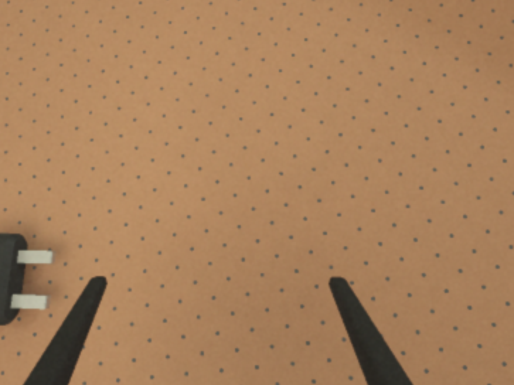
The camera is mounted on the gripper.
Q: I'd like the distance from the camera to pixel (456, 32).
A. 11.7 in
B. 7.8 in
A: B.
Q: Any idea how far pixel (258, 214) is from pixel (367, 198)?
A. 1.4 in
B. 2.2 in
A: B.
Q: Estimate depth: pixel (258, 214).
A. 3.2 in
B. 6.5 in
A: B.
